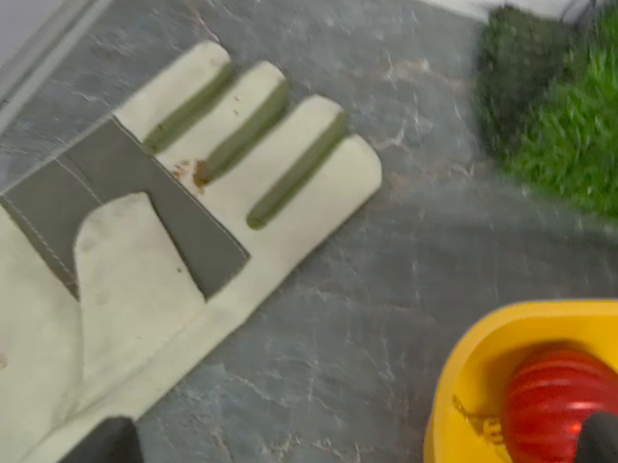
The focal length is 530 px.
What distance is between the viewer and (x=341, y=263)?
0.948 feet

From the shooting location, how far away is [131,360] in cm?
25.6

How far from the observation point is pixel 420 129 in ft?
1.068

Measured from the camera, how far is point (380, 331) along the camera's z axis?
0.904 ft

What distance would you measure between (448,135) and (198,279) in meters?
0.170

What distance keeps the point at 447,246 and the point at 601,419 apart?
0.206 meters

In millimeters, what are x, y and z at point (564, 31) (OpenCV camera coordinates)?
(185, -135, 355)

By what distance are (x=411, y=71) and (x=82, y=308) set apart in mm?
235

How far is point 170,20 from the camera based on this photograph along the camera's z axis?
1.160 ft

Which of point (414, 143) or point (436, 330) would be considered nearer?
point (436, 330)

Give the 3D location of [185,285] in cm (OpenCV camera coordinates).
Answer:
(-5.9, 2.3, 27.1)

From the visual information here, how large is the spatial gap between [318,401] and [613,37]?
0.271m

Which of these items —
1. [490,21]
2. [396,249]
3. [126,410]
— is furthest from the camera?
[490,21]

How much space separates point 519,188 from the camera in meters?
0.312

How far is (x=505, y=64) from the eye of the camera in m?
0.328

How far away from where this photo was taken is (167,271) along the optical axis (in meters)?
0.273

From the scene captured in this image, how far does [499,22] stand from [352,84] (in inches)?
4.44

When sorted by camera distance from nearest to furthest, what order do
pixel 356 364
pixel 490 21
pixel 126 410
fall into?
pixel 126 410 → pixel 356 364 → pixel 490 21

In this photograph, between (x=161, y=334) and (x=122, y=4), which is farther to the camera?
(x=122, y=4)

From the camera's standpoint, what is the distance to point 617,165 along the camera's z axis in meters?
0.270

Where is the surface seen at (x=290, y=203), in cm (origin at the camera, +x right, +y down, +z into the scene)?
(-0.9, -1.6, 29.3)

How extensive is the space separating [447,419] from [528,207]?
0.158 metres

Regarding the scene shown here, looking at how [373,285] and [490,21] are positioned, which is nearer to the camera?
[373,285]
